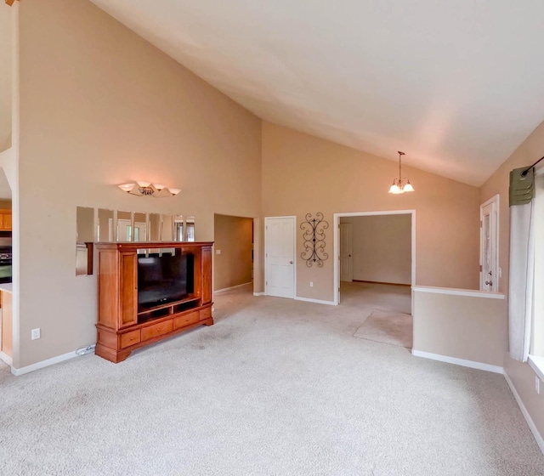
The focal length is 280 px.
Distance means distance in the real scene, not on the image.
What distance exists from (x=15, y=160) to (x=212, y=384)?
3.19 m

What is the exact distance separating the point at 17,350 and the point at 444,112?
4835 millimetres

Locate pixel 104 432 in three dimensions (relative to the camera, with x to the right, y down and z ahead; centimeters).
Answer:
(-127, 147, 209)

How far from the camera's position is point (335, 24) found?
1.78 metres

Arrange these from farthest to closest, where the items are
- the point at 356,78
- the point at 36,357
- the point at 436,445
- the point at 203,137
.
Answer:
the point at 203,137, the point at 36,357, the point at 356,78, the point at 436,445

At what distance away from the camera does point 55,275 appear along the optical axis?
328 centimetres

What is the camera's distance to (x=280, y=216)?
6.74 metres

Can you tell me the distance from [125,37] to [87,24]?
1.70 ft

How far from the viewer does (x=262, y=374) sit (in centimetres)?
298

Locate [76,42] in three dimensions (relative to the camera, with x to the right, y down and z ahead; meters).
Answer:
(-2.44, -2.44, 3.46)

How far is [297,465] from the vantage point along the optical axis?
1.78 metres

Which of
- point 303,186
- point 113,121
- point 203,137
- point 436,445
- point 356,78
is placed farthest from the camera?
point 303,186

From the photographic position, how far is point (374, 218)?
8969 mm

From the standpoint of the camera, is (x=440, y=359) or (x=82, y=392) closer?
(x=82, y=392)

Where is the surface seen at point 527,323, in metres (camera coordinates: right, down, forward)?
(2.03, 0.68, 2.20)

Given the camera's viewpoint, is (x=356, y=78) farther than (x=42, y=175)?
No

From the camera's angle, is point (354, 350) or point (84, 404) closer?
point (84, 404)

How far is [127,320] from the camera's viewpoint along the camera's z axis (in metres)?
3.45

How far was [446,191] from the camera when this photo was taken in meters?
5.00

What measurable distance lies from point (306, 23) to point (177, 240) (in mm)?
3711

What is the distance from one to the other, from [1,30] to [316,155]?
5.20 meters

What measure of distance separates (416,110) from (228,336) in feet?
12.1

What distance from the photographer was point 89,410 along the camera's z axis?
7.73 feet
